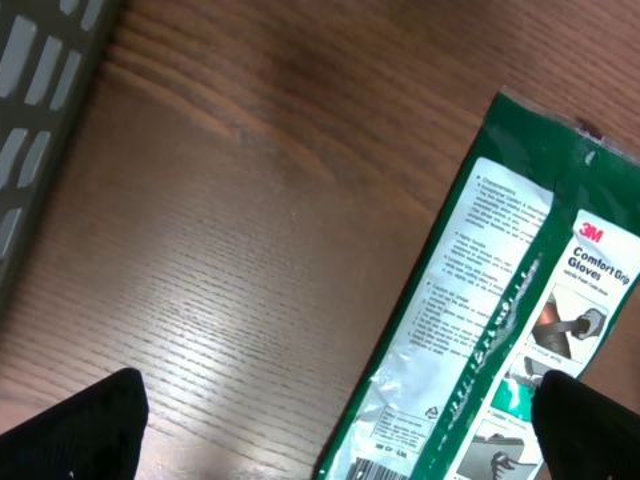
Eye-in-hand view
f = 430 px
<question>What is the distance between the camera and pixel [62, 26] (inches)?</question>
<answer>Somewhere near 6.4 in.</answer>
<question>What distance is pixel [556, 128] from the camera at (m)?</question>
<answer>The depth is 0.256 m.</answer>
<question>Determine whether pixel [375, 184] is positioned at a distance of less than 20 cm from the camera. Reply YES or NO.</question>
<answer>NO</answer>
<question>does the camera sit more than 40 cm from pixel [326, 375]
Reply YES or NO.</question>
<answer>NO</answer>
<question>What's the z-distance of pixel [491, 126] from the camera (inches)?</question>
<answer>Roughly 10.0 in from the viewpoint.</answer>
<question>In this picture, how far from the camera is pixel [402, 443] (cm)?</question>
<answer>26.4 cm from the camera.</answer>
